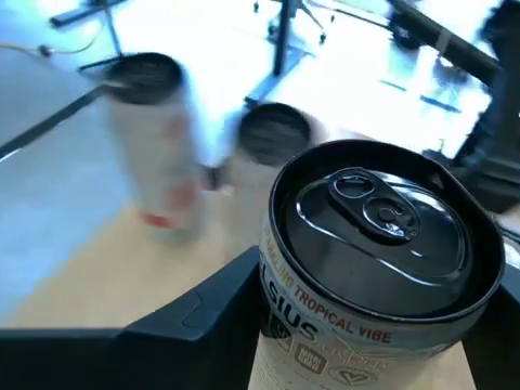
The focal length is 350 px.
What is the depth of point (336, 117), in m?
2.130
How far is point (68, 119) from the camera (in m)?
1.640
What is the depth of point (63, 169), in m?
1.453
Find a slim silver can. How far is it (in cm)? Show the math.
Pixel: (381, 282)
Opposite edges: (260, 261), (500, 281)
Size in pixels = sqrt((500 - 260)^2 + (281 - 261)^2) = 241 px
Actual size: about 5.1 cm
Distance = focal length * actual size / size in pixels = 350 * 5.1 / 241 = 7.4 cm
